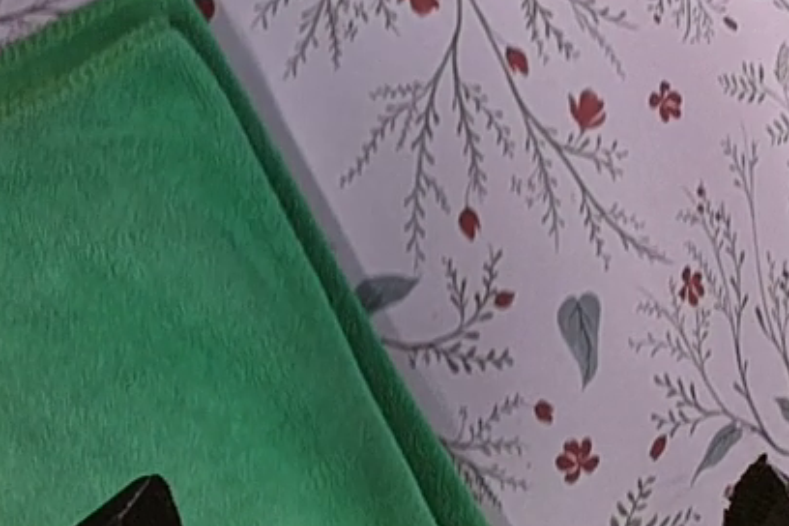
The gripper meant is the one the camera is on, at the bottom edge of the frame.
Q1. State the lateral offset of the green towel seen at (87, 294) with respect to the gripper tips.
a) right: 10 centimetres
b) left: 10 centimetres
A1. b

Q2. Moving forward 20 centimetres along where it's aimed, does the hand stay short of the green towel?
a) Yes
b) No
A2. b

